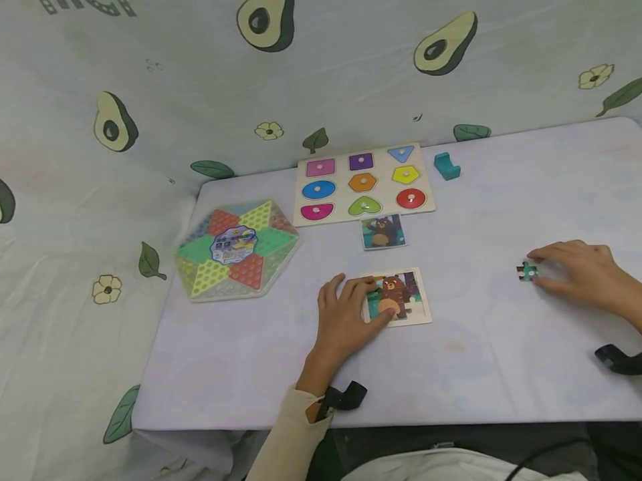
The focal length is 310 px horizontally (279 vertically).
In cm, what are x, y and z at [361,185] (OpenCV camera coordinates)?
(9.1, -13.6, 67.1)

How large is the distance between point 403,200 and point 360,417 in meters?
0.433

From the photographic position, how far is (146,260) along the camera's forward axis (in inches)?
24.20

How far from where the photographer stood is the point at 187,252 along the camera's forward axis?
679 millimetres

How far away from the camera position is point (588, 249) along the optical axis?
412 millimetres

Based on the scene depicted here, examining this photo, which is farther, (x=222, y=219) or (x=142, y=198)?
(x=222, y=219)

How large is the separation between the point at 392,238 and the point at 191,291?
411 millimetres

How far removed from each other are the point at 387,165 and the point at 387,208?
0.437ft

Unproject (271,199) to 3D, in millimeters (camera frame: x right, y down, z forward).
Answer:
(-113, -106, 711)

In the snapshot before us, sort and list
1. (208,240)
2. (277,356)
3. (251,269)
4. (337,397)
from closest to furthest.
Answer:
(337,397), (277,356), (251,269), (208,240)

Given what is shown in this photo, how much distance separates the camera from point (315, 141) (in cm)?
69.3

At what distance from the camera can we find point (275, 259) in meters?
0.612

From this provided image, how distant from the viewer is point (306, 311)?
0.547 metres

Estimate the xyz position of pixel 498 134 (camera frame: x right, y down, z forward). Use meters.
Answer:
(0.401, -0.266, 0.666)

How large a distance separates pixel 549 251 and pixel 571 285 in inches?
2.58

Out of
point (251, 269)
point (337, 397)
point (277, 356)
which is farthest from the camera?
point (251, 269)

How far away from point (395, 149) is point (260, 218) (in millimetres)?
360

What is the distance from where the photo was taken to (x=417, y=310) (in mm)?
495

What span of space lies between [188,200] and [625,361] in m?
0.865

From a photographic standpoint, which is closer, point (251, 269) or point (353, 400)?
point (353, 400)

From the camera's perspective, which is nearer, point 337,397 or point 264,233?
point 337,397

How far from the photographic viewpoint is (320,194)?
69.0 cm

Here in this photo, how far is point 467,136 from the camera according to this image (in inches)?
26.41
